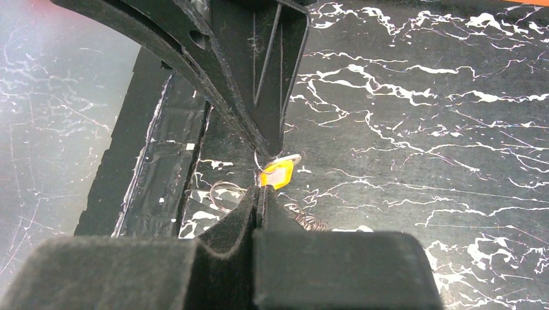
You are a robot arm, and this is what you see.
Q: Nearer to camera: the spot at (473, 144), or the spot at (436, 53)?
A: The closer one is the spot at (473, 144).
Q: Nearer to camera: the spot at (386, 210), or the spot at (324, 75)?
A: The closer one is the spot at (386, 210).
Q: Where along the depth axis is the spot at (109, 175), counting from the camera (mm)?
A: I'd estimate 352 millimeters.
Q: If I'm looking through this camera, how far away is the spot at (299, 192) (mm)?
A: It's roughly 323 millimeters from the lens.
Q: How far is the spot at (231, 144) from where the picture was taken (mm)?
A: Close to 353 millimeters.
